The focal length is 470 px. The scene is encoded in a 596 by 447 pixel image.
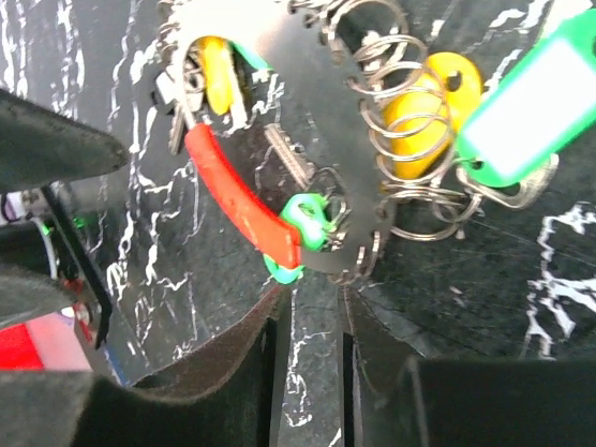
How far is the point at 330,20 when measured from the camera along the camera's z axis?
0.463 ft

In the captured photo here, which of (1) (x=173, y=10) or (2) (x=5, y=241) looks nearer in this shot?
(1) (x=173, y=10)

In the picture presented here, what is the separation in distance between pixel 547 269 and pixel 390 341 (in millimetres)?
53

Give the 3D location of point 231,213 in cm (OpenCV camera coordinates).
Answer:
(-2.8, -0.4, 19.8)

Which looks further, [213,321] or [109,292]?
[109,292]

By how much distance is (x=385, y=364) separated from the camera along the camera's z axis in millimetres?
79

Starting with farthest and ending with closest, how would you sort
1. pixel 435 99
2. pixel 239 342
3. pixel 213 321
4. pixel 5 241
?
pixel 5 241
pixel 213 321
pixel 435 99
pixel 239 342

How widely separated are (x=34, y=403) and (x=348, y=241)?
0.13 meters

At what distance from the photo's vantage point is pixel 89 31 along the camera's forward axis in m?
0.31

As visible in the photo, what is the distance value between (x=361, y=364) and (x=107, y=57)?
0.28m

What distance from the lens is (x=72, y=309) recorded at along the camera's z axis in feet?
1.59

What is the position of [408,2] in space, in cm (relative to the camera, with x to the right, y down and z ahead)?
(3.2, -6.3, 13.3)

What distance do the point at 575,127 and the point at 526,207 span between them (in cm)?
2.4

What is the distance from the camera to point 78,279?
0.42 metres

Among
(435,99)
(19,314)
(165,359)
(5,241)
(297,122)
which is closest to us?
(435,99)

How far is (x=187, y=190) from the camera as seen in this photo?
9.91 inches

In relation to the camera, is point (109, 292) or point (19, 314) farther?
point (109, 292)

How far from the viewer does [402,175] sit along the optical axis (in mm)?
137

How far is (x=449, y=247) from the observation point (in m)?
0.14

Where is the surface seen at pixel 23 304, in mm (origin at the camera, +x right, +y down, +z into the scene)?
(-83, 25, 146)

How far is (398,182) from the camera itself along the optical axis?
0.448 ft

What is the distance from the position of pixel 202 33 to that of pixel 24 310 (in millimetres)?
117

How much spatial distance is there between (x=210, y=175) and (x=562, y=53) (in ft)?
0.46
